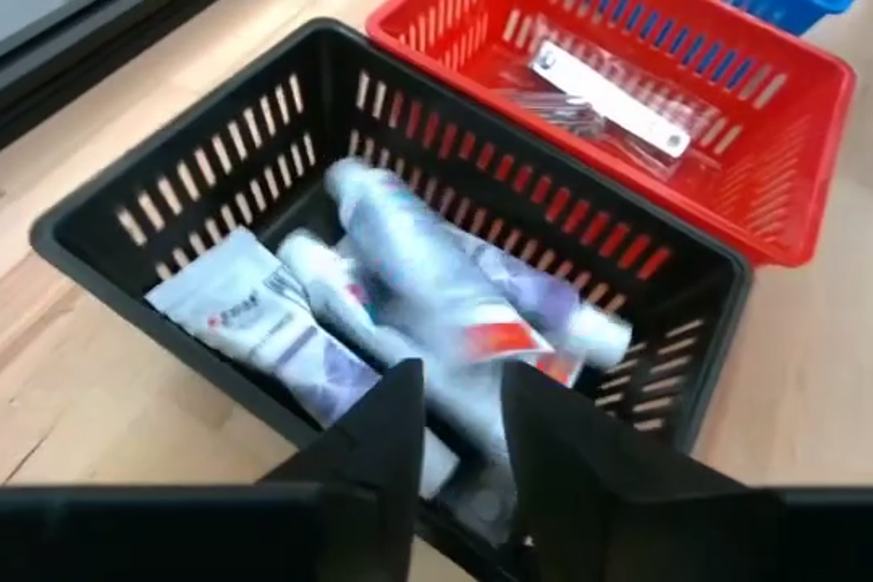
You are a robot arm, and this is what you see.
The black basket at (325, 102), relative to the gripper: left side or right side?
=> I'd say left.
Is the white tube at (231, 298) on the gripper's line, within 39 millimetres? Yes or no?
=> no
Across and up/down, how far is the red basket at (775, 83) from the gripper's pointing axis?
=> It's 133 millimetres right and 65 millimetres up.
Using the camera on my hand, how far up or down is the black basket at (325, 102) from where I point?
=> Shift 57 millimetres up to line up.
